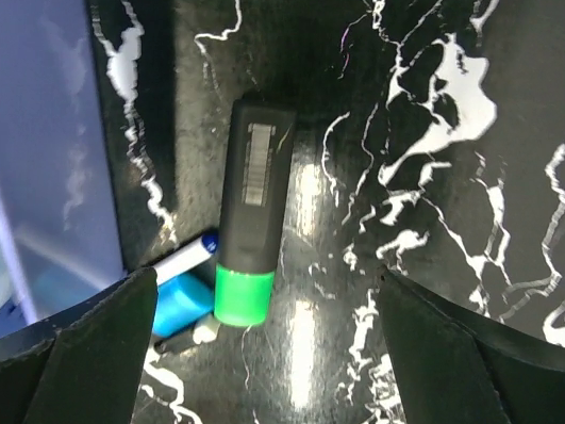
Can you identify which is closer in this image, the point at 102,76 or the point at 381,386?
the point at 102,76

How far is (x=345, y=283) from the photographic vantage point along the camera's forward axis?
203 mm

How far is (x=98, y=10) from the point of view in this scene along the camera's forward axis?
0.490 feet

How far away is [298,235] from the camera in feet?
0.627

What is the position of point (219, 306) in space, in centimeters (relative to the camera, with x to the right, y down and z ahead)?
(-3.0, 4.5, 19.6)

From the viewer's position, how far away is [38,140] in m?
0.127

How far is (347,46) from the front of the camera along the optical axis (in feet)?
0.489

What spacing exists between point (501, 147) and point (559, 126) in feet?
0.066

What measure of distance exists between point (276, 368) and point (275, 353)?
0.013 m

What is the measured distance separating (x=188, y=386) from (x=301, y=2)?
0.725ft

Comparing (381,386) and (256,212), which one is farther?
(381,386)

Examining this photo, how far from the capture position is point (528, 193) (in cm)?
17.1

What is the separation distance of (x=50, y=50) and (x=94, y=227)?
0.240 ft

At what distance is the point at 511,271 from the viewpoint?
0.191 m

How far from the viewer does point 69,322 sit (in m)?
0.095

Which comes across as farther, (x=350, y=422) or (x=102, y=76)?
(x=350, y=422)

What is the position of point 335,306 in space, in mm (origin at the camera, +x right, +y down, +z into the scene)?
(27, 48, 211)

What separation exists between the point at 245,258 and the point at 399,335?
2.99 inches

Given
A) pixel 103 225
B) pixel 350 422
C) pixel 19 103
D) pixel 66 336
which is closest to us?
pixel 66 336

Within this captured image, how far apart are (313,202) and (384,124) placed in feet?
0.145

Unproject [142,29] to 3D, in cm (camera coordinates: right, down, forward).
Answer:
(-5.1, -6.7, 15.2)

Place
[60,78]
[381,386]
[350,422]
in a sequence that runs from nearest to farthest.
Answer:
[60,78] < [381,386] < [350,422]

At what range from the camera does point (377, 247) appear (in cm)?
19.1
